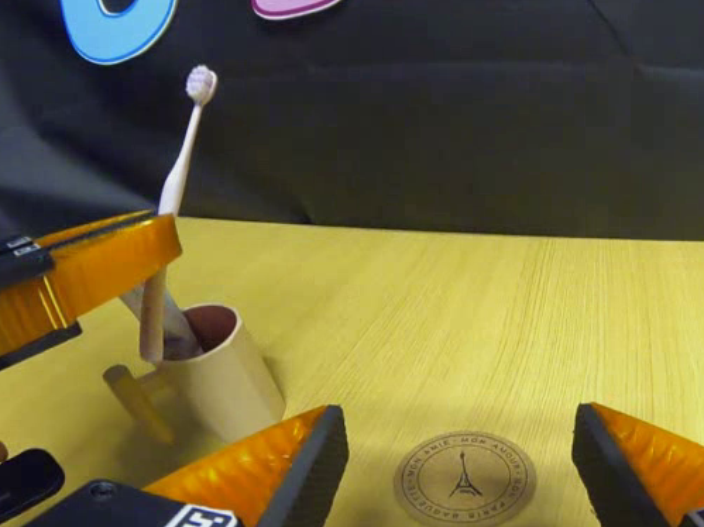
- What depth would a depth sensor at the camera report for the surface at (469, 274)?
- 0.476m
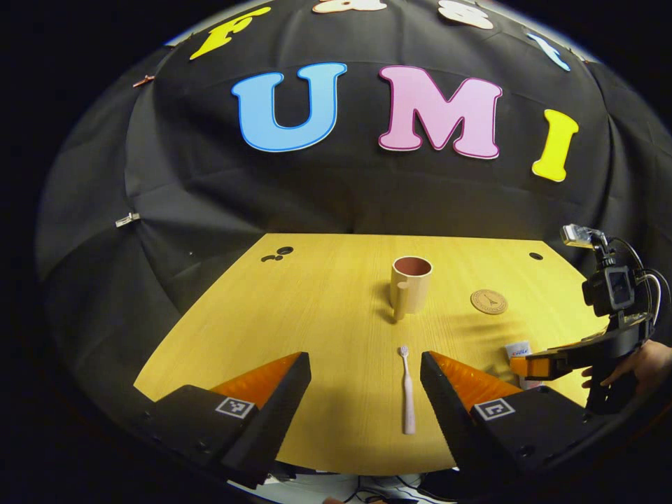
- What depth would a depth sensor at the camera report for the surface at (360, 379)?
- 0.274m
